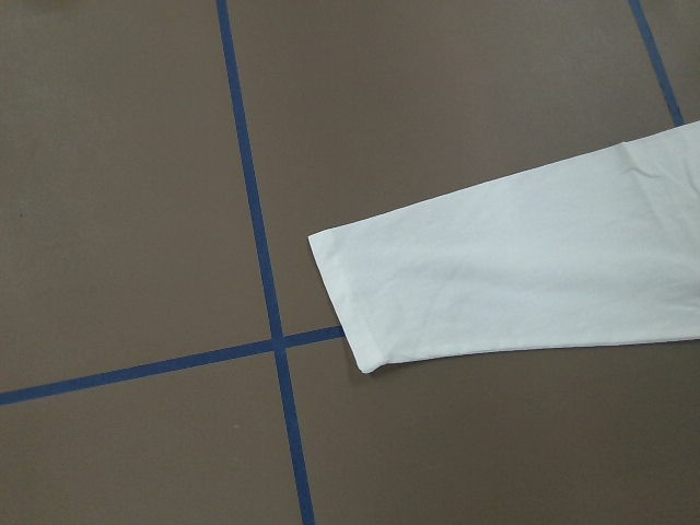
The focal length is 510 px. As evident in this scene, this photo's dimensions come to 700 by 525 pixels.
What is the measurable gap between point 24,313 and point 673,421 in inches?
21.88

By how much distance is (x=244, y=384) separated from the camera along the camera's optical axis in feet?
1.40

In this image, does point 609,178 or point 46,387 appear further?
point 609,178

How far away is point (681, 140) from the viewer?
46.7cm

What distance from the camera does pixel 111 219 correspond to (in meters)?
0.46

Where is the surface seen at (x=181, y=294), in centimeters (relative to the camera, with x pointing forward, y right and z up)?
(44.2, -14.7, -2.5)

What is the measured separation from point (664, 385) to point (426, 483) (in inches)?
8.48

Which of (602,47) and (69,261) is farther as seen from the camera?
(602,47)

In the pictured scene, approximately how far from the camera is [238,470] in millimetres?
412

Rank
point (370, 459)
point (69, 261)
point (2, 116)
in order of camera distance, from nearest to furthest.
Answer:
point (370, 459)
point (69, 261)
point (2, 116)

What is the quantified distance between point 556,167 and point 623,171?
0.201 feet

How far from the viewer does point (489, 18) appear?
49.5 cm

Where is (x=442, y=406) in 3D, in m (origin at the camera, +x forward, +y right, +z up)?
(0.421, 0.076, -0.116)

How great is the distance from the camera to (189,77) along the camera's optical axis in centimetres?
48.6

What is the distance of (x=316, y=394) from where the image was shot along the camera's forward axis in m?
0.42

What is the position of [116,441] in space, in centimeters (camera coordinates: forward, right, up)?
(41.8, -19.3, -14.5)

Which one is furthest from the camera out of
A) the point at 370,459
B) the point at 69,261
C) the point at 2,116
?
the point at 2,116

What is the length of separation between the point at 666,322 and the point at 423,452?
9.24 inches

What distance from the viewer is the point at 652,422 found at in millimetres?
417

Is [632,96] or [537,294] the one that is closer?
[537,294]

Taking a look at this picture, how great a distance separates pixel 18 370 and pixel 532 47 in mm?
549

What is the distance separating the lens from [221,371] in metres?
0.43

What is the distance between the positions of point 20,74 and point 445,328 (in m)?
0.47
